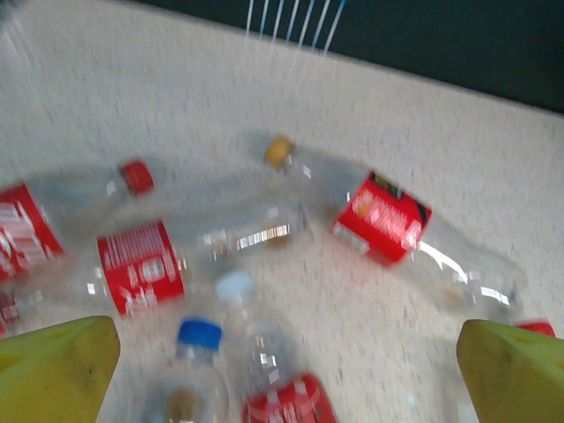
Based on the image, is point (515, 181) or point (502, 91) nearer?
point (515, 181)

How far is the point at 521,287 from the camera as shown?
0.954 feet

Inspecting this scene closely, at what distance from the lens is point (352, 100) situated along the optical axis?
0.44 meters

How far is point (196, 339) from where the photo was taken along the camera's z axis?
23.0 cm

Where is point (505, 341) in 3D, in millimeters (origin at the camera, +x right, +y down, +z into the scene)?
(49, 29, 75)

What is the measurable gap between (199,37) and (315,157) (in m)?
0.25

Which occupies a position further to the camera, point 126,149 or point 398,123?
point 398,123

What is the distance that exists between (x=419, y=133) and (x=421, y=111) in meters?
0.04

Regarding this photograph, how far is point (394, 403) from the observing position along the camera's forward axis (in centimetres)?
28.0

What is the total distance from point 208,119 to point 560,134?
519 millimetres

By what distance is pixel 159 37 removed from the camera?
420 mm

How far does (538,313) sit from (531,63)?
1.121 ft

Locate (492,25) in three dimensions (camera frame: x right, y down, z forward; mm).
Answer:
(268, -235, 432)

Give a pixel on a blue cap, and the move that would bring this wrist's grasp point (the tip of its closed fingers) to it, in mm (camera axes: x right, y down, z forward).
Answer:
[199, 333], offset (-57, 49, 139)

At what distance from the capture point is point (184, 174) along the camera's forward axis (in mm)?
337

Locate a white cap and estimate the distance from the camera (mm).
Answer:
[234, 284], 256 mm

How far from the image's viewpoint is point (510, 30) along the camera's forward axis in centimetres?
43.4

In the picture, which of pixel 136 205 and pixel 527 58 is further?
pixel 527 58

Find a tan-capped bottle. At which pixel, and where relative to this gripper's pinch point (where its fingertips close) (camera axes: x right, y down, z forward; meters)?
(381, 220), offset (0.081, -0.026, 0.192)

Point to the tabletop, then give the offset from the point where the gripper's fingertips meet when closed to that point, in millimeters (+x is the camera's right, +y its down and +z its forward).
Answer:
[176, 79], offset (-122, -185, 300)

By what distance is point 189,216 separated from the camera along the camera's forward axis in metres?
0.27
